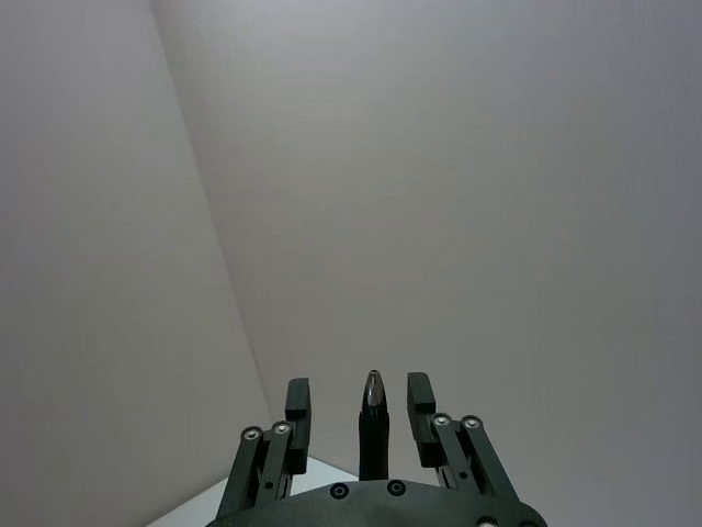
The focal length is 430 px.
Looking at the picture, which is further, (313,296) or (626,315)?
(313,296)

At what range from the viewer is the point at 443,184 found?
16.62 inches

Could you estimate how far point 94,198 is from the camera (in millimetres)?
712

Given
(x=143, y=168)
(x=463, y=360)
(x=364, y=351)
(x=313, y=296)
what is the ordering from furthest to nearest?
1. (x=143, y=168)
2. (x=313, y=296)
3. (x=364, y=351)
4. (x=463, y=360)

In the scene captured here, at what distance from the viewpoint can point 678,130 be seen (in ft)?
0.898

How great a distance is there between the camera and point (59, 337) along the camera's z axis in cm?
65.5

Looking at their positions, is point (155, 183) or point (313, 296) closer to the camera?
point (313, 296)

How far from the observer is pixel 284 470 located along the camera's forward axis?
0.422 feet

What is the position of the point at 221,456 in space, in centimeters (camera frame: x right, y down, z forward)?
(-23.6, 35.9, 80.3)

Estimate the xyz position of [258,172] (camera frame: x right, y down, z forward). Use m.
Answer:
(-0.141, -0.144, 0.684)

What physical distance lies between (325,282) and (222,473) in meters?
0.450

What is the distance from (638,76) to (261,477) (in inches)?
12.83

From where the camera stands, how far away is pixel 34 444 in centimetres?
61.8

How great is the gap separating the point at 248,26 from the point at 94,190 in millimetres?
367

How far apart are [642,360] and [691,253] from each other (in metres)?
0.090

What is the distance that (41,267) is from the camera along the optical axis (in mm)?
649

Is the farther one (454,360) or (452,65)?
(454,360)

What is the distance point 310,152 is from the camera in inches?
22.45

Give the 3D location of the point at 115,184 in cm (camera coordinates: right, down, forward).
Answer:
(-39.7, -13.5, 73.5)

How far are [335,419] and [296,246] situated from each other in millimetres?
285

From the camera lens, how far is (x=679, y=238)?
11.33 inches

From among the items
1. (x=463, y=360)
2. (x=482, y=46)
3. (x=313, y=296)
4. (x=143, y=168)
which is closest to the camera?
(x=482, y=46)

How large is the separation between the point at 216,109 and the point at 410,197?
44.9 cm
